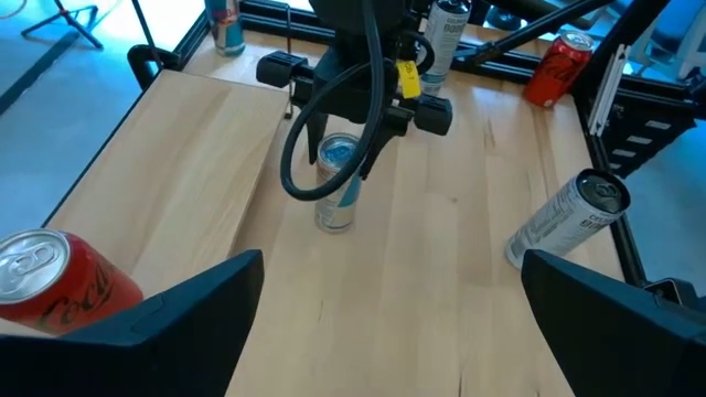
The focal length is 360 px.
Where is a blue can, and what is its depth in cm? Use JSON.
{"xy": [228, 45], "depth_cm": 62.3}
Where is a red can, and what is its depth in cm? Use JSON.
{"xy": [567, 55], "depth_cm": 57.3}
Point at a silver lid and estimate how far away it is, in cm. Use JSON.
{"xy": [35, 248], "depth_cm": 24.1}
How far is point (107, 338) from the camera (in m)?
0.06
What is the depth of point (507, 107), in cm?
64.8
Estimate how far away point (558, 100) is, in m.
0.68
